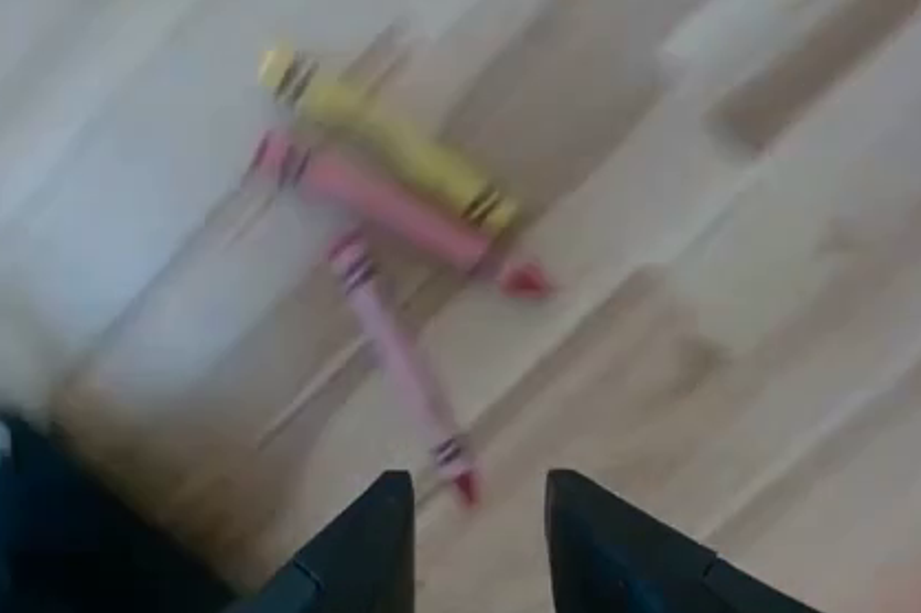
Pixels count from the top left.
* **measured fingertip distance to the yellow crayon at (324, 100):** 5 inches.
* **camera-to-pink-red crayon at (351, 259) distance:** 8 inches.
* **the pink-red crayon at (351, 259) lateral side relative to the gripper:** Left.
